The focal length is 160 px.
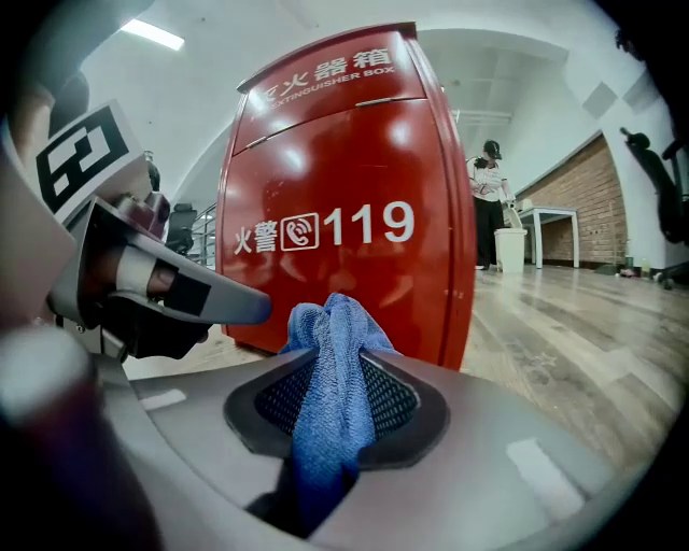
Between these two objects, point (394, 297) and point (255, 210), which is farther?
point (255, 210)

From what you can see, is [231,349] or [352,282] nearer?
[352,282]

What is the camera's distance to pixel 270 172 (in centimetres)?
17.4

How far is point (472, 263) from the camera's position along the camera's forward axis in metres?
0.117

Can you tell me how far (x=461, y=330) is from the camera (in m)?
0.124

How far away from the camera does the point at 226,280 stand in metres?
0.091

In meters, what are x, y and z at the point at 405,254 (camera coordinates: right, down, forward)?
(0.055, -0.015, 0.134)

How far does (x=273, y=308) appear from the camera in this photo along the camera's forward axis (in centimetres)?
18.5

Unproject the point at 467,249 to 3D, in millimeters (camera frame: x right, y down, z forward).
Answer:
(107, -19, 117)

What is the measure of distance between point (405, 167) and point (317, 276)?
13.3cm

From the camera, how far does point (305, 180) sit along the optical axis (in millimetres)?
159

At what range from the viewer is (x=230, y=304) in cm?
9.3

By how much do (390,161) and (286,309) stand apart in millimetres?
187

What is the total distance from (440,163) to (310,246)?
0.148 m

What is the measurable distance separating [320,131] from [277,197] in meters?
0.091

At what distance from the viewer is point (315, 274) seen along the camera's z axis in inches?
6.38
